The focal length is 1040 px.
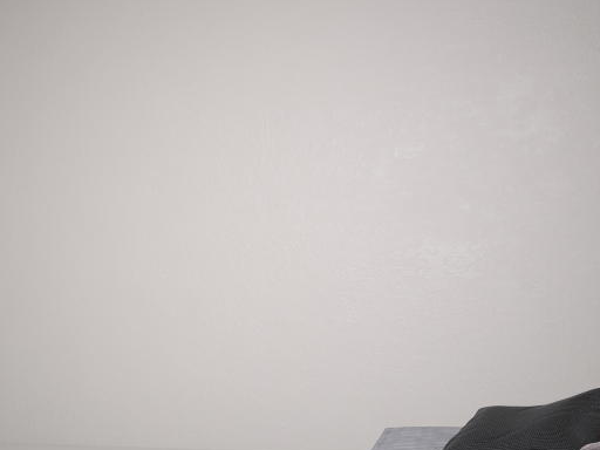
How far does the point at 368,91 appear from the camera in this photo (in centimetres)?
662

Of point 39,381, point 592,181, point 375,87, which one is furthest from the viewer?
point 39,381

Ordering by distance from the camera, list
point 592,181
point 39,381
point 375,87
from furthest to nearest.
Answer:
point 39,381 > point 375,87 > point 592,181

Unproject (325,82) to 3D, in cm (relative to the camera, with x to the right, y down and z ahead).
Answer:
(16, -91, 670)

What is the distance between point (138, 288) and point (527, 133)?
2710 millimetres

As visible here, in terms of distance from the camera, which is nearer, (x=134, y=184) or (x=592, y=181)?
(x=592, y=181)

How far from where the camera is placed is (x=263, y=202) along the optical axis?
6736 mm

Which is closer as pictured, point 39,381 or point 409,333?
point 409,333

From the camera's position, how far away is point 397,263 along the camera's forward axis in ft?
21.2

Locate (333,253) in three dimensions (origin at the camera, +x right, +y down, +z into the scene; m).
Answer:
(0.21, 0.18, 6.58)

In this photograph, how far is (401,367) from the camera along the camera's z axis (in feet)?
21.0

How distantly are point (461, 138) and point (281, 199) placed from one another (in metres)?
1.20

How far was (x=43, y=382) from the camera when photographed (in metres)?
7.04

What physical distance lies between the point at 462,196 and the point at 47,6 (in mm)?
3193

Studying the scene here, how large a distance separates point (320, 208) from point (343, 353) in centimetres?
94

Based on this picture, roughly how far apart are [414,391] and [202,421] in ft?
4.61

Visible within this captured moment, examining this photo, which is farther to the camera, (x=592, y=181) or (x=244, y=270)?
(x=244, y=270)

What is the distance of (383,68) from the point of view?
6.60 m

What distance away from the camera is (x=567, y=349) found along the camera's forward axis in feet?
20.2

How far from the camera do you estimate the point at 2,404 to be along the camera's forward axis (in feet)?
23.3

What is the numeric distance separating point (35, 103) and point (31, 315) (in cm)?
147

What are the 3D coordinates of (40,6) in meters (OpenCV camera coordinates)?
(-1.81, -1.52, 7.30)

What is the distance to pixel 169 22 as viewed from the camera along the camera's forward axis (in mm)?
7027
